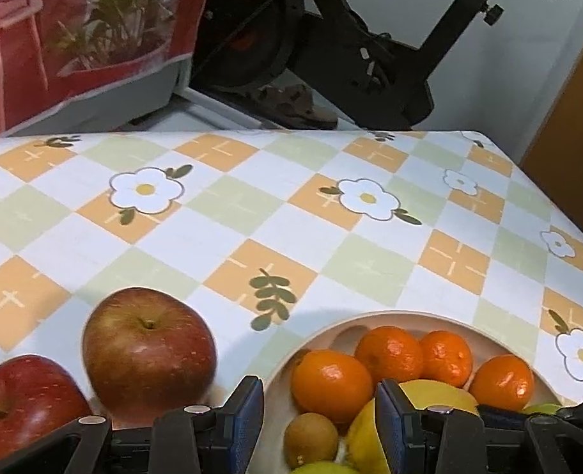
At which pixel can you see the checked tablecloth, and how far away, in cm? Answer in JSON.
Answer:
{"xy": [371, 259], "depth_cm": 34.2}

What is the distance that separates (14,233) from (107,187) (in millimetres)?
80

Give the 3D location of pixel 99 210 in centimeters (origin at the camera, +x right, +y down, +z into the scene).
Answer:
(-13.6, -2.0, 32.0)

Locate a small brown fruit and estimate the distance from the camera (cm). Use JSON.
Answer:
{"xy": [310, 439], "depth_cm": 20.1}

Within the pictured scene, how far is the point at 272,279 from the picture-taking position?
0.309 metres

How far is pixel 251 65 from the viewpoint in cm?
128.5

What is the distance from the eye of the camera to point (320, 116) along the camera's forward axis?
1442mm

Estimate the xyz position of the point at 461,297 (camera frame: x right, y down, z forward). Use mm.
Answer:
(125, 43, 334)

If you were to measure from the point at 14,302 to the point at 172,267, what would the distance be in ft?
0.340

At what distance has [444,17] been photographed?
97.8 cm

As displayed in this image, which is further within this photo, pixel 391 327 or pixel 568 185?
pixel 568 185

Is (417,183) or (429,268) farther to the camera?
(417,183)

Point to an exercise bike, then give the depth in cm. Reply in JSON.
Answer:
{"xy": [358, 29], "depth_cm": 92.9}

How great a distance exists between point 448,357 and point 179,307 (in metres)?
0.146

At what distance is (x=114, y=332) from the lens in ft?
0.621

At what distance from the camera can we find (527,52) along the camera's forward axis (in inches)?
45.30

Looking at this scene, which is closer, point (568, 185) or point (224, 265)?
point (224, 265)

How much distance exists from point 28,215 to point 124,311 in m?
0.160

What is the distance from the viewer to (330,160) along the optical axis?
1.420 ft

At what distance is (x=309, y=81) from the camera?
1.277 meters
